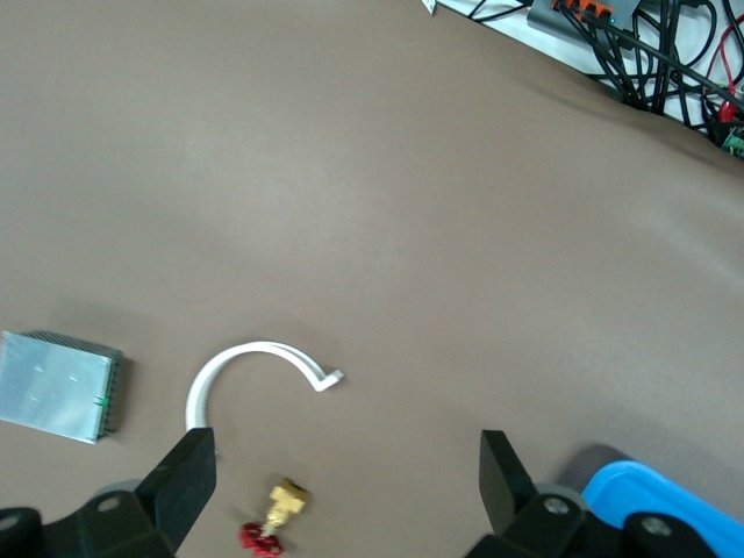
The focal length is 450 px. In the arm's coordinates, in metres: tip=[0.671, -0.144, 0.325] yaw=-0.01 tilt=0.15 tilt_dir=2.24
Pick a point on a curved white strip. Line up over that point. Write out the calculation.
Curved white strip: at (321, 380)
Spot straight below the gripper: (394, 348)
Gap right in the picture ≈ -0.078 m
Gap up in the picture ≈ -0.032 m
Picture right, in the arm's axes = (cos(yaw), sin(yaw)) = (cos(-0.01), sin(-0.01)) = (1.000, -0.010)
Picture up, in the arm's axes = (-sin(yaw), cos(yaw)) = (0.010, 1.000)
Move = gap right × picture right + gap up × picture up = -0.078 × (1.000, -0.010) + (-0.032) × (0.010, 1.000) = (-0.078, -0.031) m
New position = tip + move = (0.671, -0.144) + (-0.078, -0.031) = (0.593, -0.175) m
Distance to move = √((-0.078)² + (-0.031)²) = 0.084 m
Lined up before moving (within 0.02 m)? 0.084 ≥ 0.02, so no
